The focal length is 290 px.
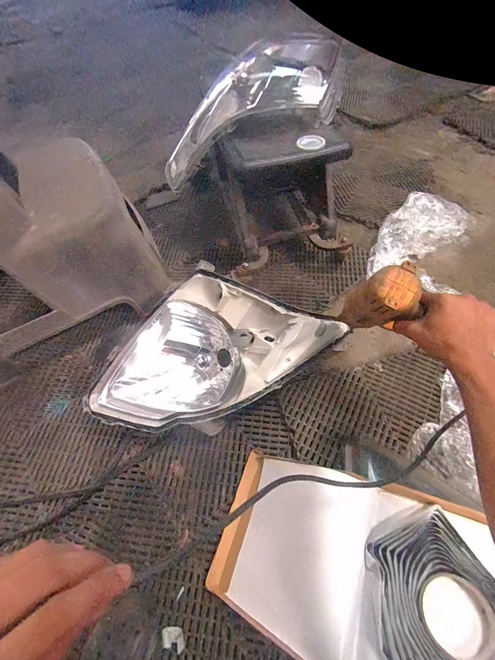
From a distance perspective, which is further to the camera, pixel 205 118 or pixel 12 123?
pixel 12 123

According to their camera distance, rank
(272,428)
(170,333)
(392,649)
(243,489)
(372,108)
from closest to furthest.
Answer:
(392,649) < (243,489) < (272,428) < (170,333) < (372,108)

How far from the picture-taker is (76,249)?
584mm

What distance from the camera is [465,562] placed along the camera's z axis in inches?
14.92

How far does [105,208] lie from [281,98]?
41.6cm

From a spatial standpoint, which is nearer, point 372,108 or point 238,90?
point 238,90

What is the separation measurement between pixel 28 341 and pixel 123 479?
0.37m

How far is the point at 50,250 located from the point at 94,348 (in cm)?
27.2

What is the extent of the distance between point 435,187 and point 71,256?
40.15 inches

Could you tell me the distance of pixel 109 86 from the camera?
1324 mm

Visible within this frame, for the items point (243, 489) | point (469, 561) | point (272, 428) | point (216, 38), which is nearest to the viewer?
point (469, 561)

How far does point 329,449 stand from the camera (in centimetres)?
58.9

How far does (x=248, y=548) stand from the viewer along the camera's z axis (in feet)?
1.61

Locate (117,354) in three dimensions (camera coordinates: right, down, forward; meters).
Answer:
(-0.261, 0.050, 0.592)

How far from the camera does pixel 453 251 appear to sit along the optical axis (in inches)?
32.43

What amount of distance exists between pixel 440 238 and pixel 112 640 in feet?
3.67

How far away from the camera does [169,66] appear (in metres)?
1.46

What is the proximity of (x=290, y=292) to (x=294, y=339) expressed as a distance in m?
0.24

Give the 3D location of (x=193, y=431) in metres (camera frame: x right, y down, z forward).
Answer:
(-0.117, 0.220, 0.634)

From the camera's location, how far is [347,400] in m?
0.64

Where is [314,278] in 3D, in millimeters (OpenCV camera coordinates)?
(184, -140, 805)

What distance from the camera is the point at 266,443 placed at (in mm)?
620
